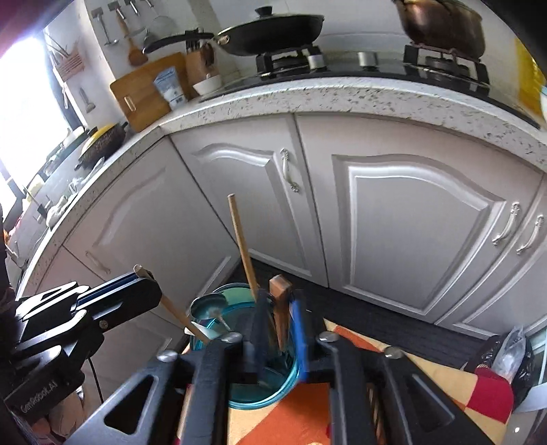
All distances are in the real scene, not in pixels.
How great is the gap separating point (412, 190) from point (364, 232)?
0.169m

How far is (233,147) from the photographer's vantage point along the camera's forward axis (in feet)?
1.468

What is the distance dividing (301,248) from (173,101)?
77.8 cm

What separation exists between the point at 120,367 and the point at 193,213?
0.705m

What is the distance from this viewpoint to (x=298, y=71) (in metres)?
0.332

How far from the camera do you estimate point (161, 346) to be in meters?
0.733

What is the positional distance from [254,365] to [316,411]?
23.8 cm

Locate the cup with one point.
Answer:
(274, 394)

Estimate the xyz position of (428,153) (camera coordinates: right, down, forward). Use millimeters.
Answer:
(221, -129, 225)

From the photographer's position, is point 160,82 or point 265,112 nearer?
point 265,112

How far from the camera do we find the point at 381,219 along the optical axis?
0.384m

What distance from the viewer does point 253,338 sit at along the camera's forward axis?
0.271 ft

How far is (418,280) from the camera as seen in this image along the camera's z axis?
45.3cm

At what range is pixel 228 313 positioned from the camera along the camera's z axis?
0.218m

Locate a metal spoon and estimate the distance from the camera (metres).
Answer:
(209, 306), 0.193 metres

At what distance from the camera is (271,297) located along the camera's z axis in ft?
0.379

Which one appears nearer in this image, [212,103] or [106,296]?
[106,296]

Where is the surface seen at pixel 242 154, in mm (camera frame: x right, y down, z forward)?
(-74, -204, 451)

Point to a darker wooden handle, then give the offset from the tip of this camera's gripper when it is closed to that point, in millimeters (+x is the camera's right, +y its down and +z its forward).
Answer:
(281, 308), offset (2, 1, -13)

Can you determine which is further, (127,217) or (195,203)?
(195,203)
